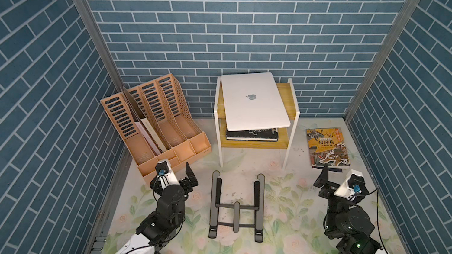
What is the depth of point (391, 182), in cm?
93.8
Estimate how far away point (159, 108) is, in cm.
111.7
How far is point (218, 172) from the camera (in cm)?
87.0
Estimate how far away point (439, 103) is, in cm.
71.7
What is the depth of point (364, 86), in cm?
108.8
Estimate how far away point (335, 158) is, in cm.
103.7
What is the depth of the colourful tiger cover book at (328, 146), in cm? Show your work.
Physical size ≈ 17.5 cm
Endpoints: (309, 148), (346, 145)
Size in pixels = √((346 - 309)² + (148 - 145)²) = 37 px
Focal length ≈ 220 px
Distance from the camera = focal length · physical size / size in pixels = 220 · 17.5 / 37 = 104.1 cm
